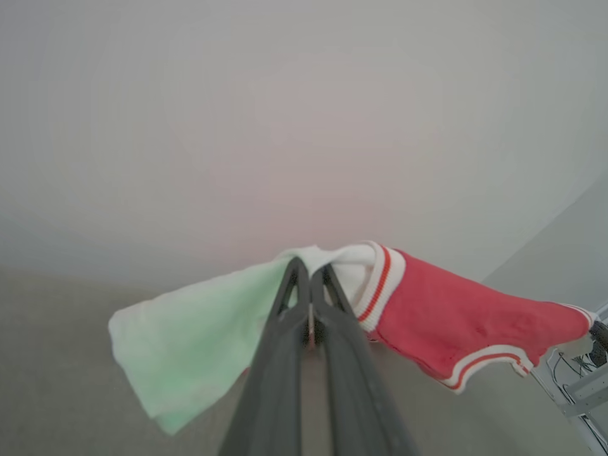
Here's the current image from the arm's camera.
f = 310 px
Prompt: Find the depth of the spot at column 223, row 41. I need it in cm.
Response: The depth is 25.1 centimetres.

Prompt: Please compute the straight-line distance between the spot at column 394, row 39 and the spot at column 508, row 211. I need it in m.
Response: 0.352 metres

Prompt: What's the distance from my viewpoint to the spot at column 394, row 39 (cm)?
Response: 27.9 centimetres from the camera.

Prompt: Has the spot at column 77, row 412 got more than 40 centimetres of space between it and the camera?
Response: No.

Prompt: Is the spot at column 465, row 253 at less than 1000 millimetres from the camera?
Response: Yes.

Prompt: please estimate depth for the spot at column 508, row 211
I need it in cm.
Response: About 48.5 centimetres.

